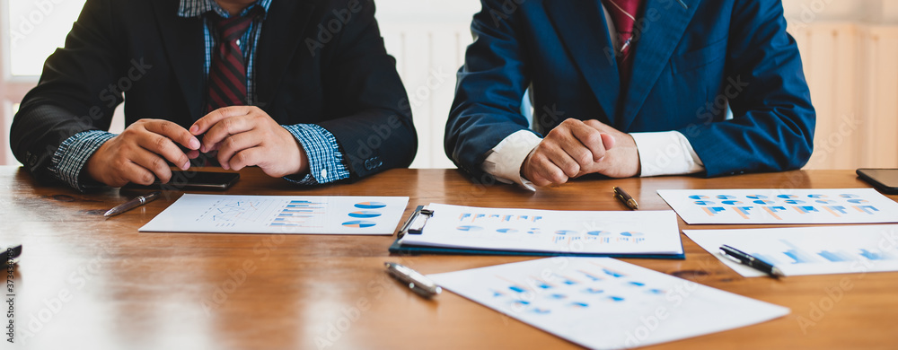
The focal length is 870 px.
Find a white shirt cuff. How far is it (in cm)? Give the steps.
Position in the image: (666, 153)
Endpoints: (629, 134), (704, 166)
Apparent span = sqrt((704 - 629)**2 + (166 - 134)**2) = 82 px
Actual span ~ 11.2 cm
Distance = focal length * actual span / apparent span = 870 * 11.2 / 82 = 118.8 cm
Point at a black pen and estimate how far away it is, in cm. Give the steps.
Position in the image: (751, 261)
Endpoints: (720, 248), (785, 275)
Apparent span = sqrt((785 - 720)**2 + (275 - 248)**2) = 70 px
Actual span ~ 6.5 cm
Distance = focal length * actual span / apparent span = 870 * 6.5 / 70 = 80.8 cm
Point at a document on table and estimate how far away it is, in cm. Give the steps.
Position in the image: (550, 231)
Endpoints: (404, 236), (679, 233)
Apparent span = sqrt((679 - 404)**2 + (236 - 233)**2) = 275 px
Actual span ~ 28.5 cm
Distance = focal length * actual span / apparent span = 870 * 28.5 / 275 = 90.2 cm
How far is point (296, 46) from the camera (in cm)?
135.6
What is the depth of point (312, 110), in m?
1.422
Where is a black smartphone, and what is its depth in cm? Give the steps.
Position in the image: (194, 181)
Endpoints: (125, 186), (239, 178)
Apparent span = sqrt((239 - 125)**2 + (186 - 178)**2) = 114 px
Actual span ~ 15.2 cm
Distance = focal length * actual span / apparent span = 870 * 15.2 / 114 = 116.0 cm
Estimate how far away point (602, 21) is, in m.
1.332
